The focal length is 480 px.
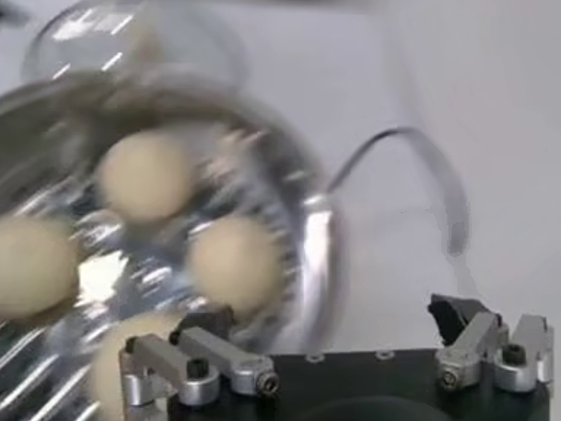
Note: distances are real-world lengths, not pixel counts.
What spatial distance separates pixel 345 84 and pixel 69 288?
50.7cm

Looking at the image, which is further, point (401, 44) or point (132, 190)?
point (401, 44)

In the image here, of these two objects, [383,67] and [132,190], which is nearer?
[132,190]

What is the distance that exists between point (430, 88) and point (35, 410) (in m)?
0.59

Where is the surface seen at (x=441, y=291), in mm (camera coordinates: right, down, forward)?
(203, 102, 596)

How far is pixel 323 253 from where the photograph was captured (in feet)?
1.13

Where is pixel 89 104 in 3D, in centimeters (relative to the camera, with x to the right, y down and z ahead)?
(-15.7, -8.8, 40.5)

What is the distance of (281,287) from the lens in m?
0.37

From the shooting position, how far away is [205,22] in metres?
0.72

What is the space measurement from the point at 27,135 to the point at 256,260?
211 millimetres

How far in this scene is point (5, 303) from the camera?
1.125ft

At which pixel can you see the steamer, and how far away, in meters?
[320,272], 0.340 meters

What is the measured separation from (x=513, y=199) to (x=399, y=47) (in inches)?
14.15

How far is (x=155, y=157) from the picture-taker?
387mm

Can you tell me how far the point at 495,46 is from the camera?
1.734 ft

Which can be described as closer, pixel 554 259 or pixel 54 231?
pixel 54 231

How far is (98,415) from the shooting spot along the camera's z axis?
33.2cm

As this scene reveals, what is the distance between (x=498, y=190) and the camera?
0.53m
